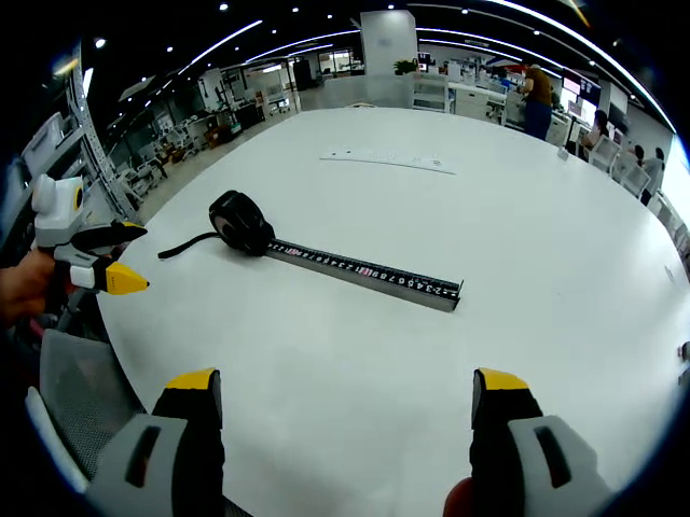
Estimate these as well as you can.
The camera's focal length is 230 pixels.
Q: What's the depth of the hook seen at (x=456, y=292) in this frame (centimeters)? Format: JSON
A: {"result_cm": 21.2}
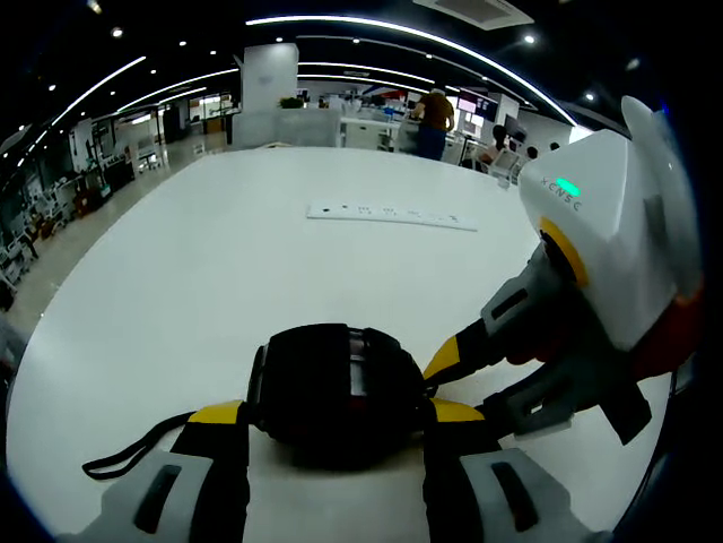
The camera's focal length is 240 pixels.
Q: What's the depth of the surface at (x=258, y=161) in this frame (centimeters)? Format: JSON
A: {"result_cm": 60.4}
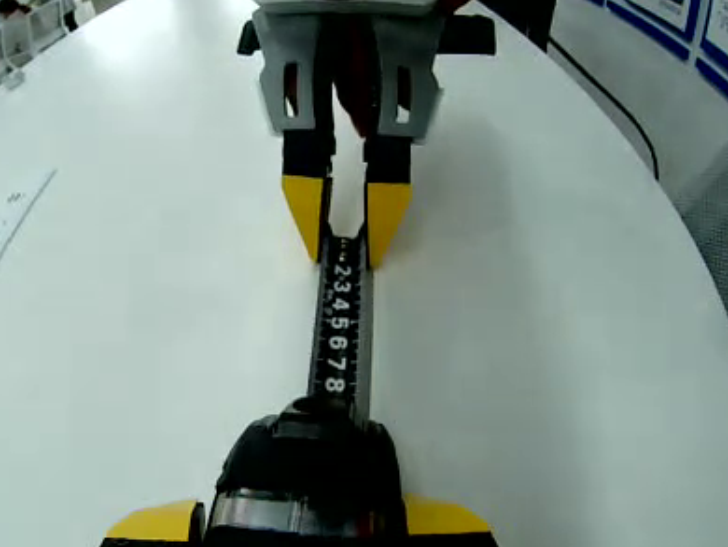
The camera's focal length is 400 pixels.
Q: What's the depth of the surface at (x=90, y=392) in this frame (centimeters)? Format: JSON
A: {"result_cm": 16.3}
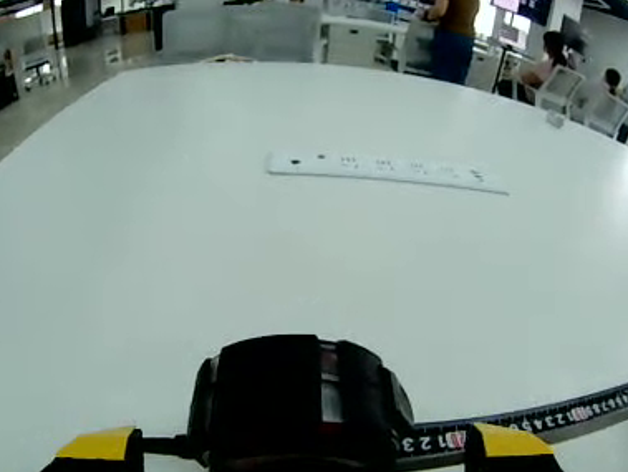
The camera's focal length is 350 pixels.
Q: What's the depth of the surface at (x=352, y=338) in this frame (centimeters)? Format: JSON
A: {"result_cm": 21.9}
